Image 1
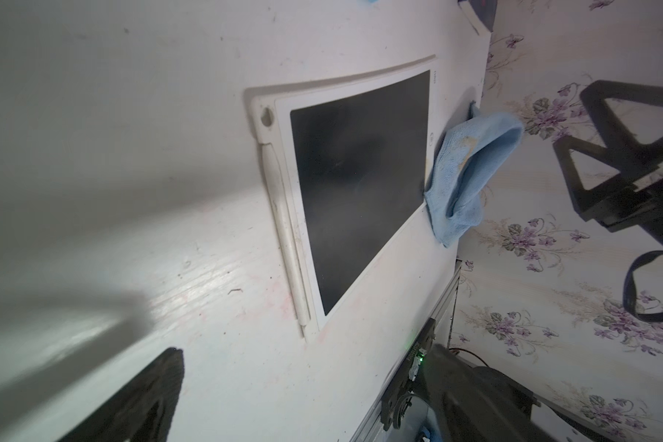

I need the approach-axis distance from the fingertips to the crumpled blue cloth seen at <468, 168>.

Approximately 13.2 in

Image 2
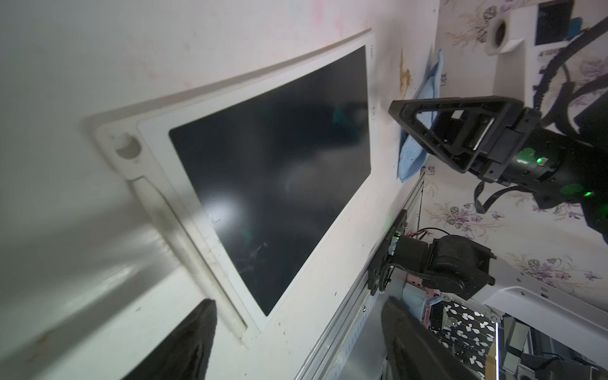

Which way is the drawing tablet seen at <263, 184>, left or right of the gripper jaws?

Left

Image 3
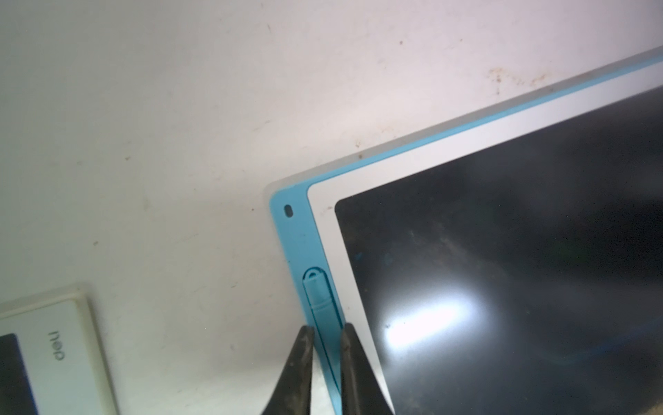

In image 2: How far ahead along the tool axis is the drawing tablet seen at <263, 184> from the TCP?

Approximately 2.6 in

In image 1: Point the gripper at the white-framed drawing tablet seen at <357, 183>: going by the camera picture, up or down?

Up

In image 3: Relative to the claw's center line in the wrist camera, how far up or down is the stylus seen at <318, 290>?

1.0 in up

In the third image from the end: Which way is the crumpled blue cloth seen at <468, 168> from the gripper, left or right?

Right

